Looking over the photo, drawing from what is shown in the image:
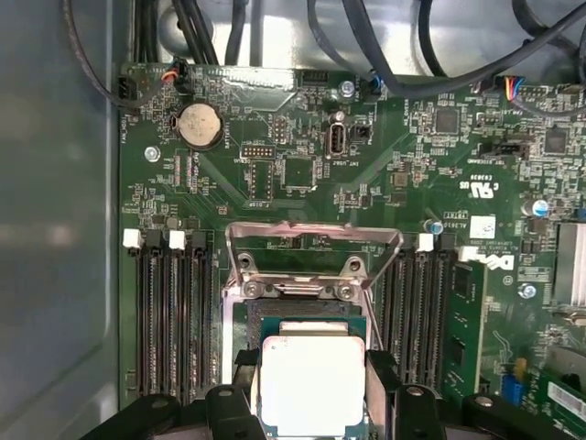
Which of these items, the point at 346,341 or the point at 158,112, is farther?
the point at 158,112

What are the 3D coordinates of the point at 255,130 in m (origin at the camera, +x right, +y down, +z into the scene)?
(-0.019, -0.047, 0.180)

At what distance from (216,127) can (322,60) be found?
69 millimetres

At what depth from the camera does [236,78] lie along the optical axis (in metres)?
0.178

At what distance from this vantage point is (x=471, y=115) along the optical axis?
0.184 meters

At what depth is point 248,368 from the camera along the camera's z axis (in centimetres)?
12.7

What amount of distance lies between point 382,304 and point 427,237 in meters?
0.043

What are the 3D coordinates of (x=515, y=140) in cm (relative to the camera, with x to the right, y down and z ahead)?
(11.5, -4.3, 18.5)

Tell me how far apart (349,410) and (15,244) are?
13.4cm

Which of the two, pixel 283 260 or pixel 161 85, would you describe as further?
pixel 283 260

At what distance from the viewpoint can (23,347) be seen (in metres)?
0.119

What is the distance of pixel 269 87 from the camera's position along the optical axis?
7.04 inches

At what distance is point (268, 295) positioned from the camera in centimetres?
18.1

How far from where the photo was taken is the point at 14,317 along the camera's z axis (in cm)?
11.4

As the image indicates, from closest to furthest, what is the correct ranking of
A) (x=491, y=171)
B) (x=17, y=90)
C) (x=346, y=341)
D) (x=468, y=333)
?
(x=17, y=90) < (x=346, y=341) < (x=468, y=333) < (x=491, y=171)

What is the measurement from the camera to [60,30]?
5.22 inches

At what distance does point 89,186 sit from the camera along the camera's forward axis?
15.8 cm

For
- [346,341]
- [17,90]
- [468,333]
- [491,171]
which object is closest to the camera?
[17,90]

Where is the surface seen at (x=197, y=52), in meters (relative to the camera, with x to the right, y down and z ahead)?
(-0.049, -0.088, 0.185)

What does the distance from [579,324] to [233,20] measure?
24.5 cm

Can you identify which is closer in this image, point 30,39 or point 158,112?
point 30,39

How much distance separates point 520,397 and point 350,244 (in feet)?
0.384

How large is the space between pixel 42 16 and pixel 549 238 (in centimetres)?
24.5
